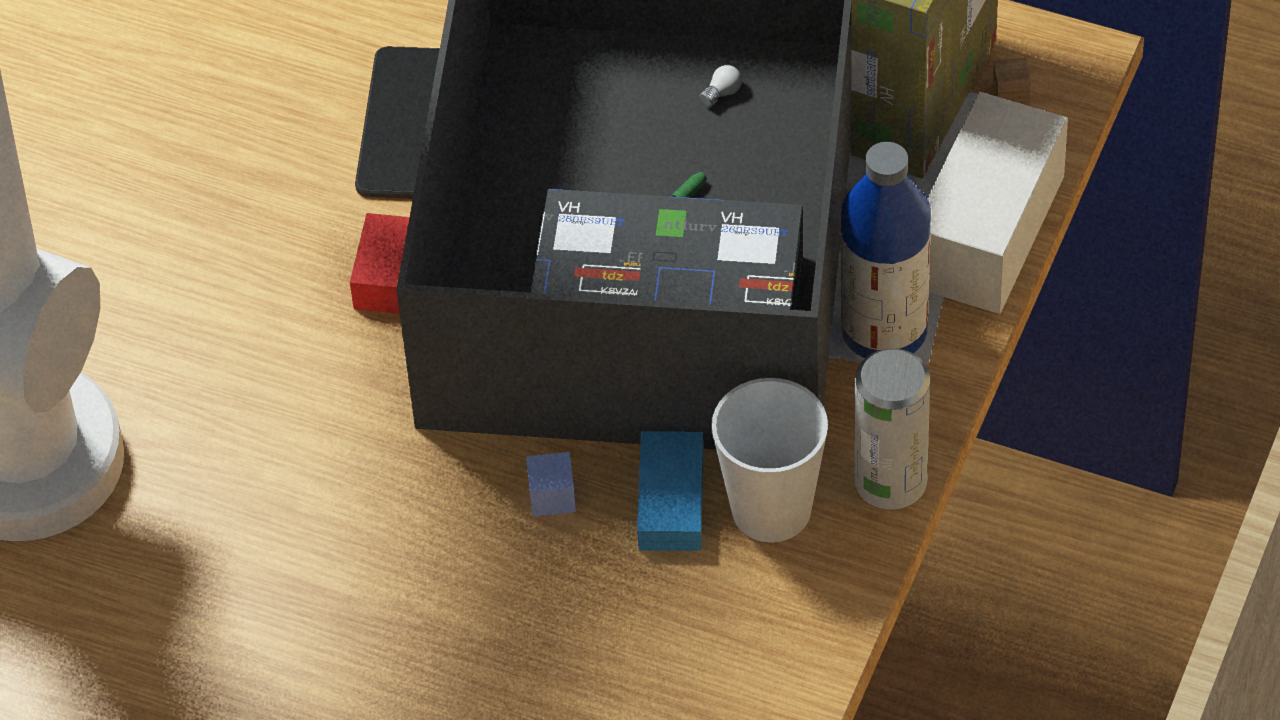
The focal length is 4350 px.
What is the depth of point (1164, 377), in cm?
416.2
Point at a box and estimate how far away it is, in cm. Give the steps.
Location: (993, 199)
Edges: (945, 296), (1032, 107)
Size in the image = √((1032 - 945)² + (296 - 107)²) = 208 px
Real size ≈ 15.9 cm
Depth = focal length × real size / size in the image = 4350 × 15.9 / 208 = 332.5 cm
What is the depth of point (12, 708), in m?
3.095
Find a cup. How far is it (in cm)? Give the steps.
Location: (770, 455)
Edges: (747, 535), (778, 379)
Size in the image = √((778 - 747)² + (535 - 379)²) = 159 px
Real size ≈ 11.9 cm
Depth = focal length × real size / size in the image = 4350 × 11.9 / 159 = 325.6 cm
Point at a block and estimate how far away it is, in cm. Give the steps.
Location: (378, 263)
Edges: (373, 310), (382, 214)
Size in the image = √((382 - 373)² + (310 - 214)²) = 96 px
Real size ≈ 7.5 cm
Depth = focal length × real size / size in the image = 4350 × 7.5 / 96 = 339.8 cm
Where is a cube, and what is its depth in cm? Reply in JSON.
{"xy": [1012, 80], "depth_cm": 337.4}
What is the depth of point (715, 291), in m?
3.210
